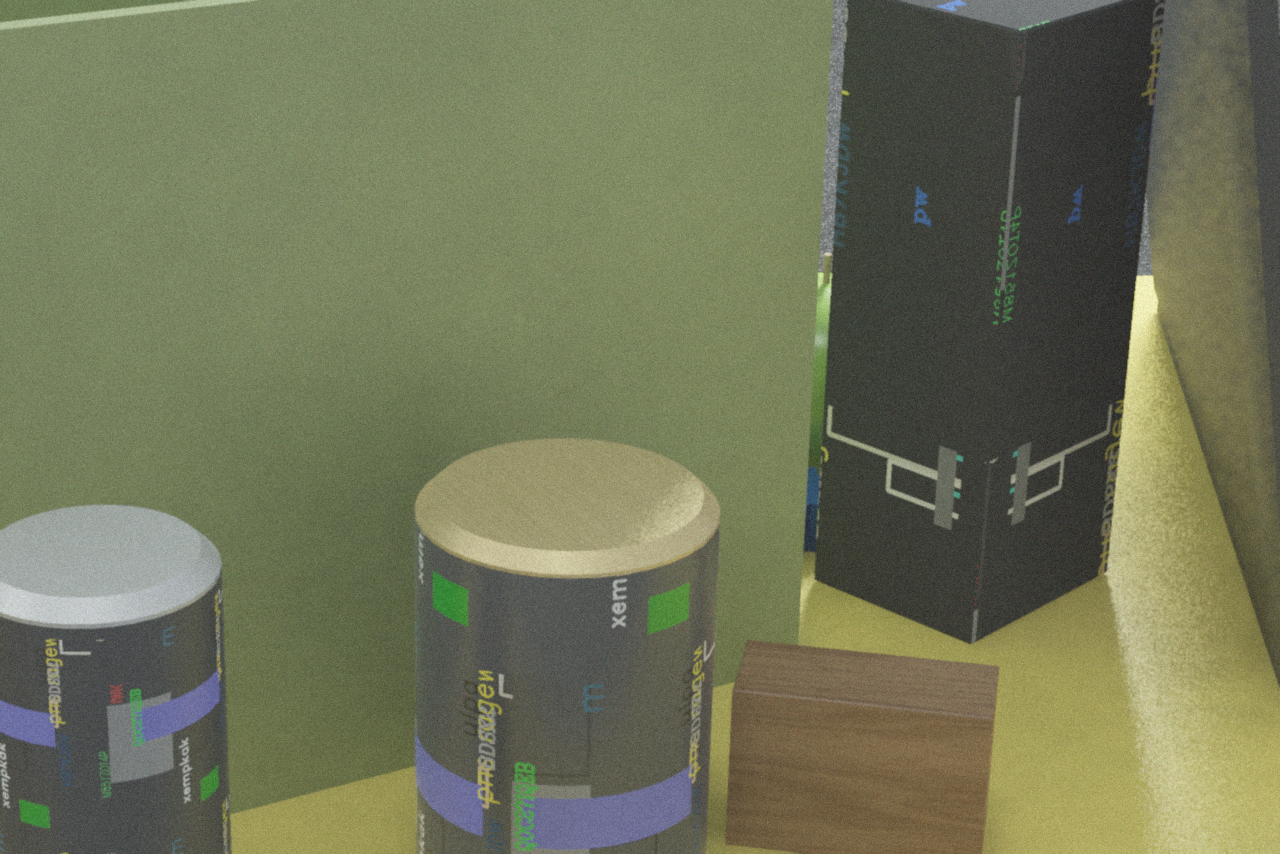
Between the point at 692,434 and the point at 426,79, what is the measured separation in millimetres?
139

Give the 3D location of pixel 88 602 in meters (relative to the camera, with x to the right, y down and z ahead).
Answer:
(-0.111, 0.035, 0.569)

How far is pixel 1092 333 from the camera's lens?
85.1 cm

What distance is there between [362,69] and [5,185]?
0.093m

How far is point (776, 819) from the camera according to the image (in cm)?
73.7

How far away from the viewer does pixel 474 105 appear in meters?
0.712

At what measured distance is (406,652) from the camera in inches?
29.98

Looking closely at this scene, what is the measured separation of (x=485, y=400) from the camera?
746mm

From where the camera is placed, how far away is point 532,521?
665mm

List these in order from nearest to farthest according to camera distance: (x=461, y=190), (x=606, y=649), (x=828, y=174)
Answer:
(x=606, y=649), (x=461, y=190), (x=828, y=174)

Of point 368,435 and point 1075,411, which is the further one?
point 1075,411

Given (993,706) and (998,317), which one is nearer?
(993,706)

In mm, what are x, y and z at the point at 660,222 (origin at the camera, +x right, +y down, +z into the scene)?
(5, -55, 754)

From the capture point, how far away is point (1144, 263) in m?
3.949

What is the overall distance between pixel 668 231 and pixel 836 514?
0.499 ft

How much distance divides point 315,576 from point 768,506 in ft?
0.467

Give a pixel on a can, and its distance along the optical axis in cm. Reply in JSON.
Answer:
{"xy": [564, 652], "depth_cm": 65.6}

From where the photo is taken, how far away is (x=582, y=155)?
734mm
